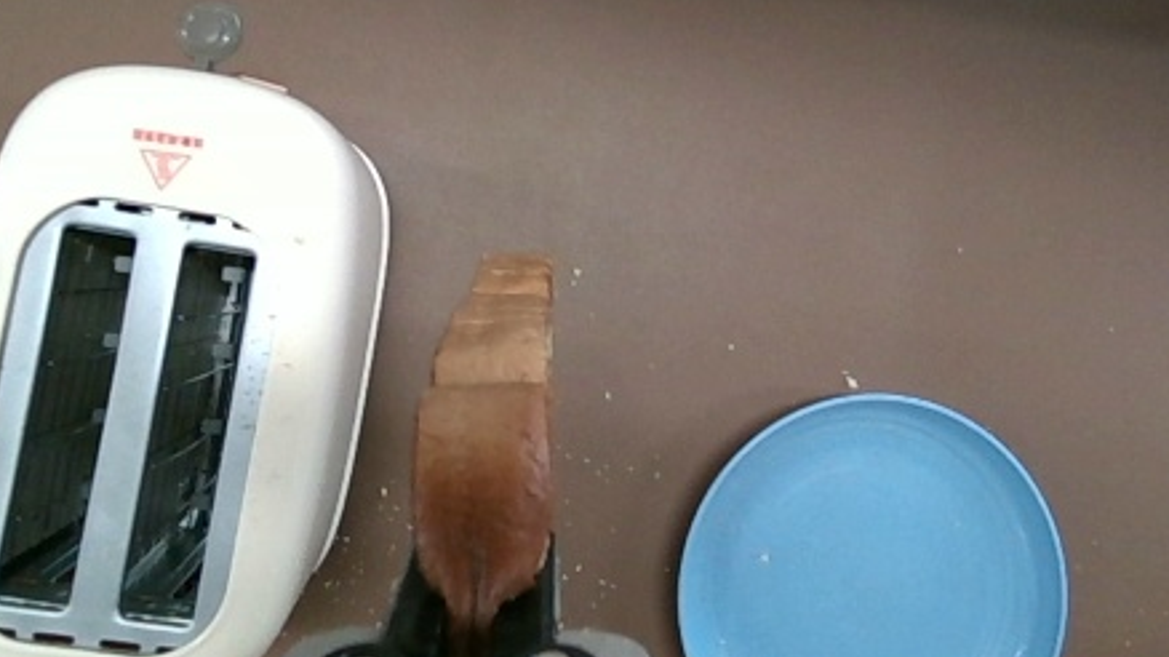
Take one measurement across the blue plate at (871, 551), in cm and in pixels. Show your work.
True size ~ 19.5 cm
Edges: (708, 493), (1060, 641)
Size in the image = sqrt((1060 - 708)**2 + (641 - 493)**2) = 382 px
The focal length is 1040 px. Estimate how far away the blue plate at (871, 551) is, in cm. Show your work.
Distance = focal length * true size / size in the image = 1040 * 19.5 / 382 = 53.1 cm
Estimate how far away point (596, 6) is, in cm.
54.4
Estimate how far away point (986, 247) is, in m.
0.556
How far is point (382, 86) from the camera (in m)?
0.529
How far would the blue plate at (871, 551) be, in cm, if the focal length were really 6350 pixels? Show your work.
Distance = focal length * true size / size in the image = 6350 * 19.5 / 382 = 324.1 cm
